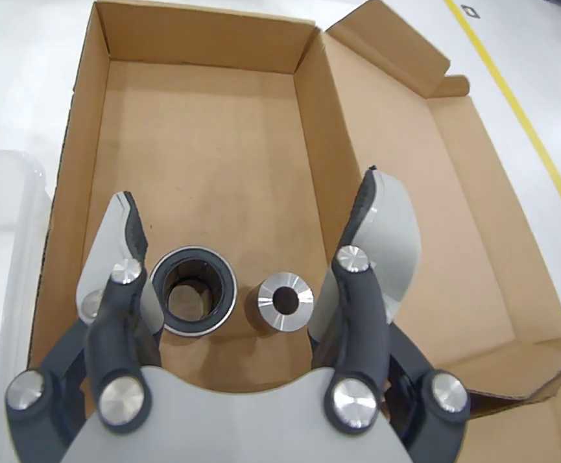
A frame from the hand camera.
<question>How much farther from the camera is the shallow brown cardboard box at x=198, y=137 than the smaller silver metal cylinder at x=286, y=320?</question>
<answer>Around 7.7 cm.</answer>
<question>Between the smaller silver metal cylinder at x=286, y=320 and the shallow brown cardboard box at x=198, y=137, what's the distance?</question>
<answer>Around 18.9 cm.</answer>
<question>From the viewpoint of this shot, is the spot at x=291, y=340 under 50 cm away? Answer yes or no.</question>
<answer>Yes.</answer>
<question>Of the spot at x=523, y=175 and the spot at x=23, y=216, which sits deeper in the scene?</question>
<answer>The spot at x=523, y=175.</answer>
<question>How much extra depth does the spot at x=543, y=25 have over the spot at x=5, y=368?</question>
<answer>Around 198.3 cm.</answer>
<question>How far is the spot at x=272, y=37 from where the picture was taken?</question>
<answer>Around 29.7 cm.</answer>
<question>What's the z-distance of the spot at x=242, y=91 from the camera?</question>
<answer>Around 32.1 cm.</answer>
